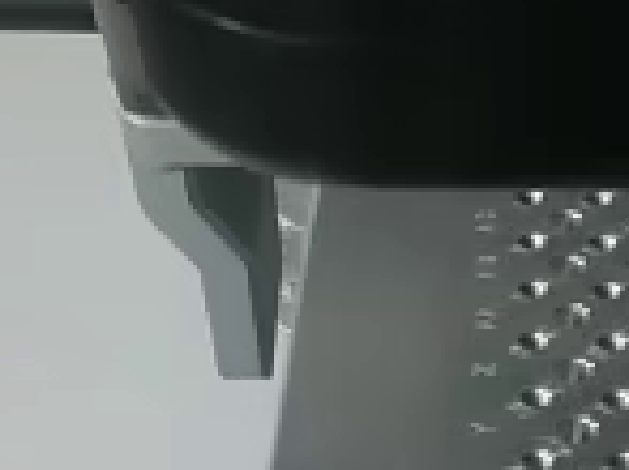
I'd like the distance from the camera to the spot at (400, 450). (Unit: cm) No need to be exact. 30 centimeters.
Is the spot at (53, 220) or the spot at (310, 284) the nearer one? The spot at (310, 284).
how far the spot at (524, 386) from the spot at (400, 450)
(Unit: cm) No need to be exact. 4 centimeters.
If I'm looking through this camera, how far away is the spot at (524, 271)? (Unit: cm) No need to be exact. 35 centimeters.
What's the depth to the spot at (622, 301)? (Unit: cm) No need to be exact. 34 centimeters.
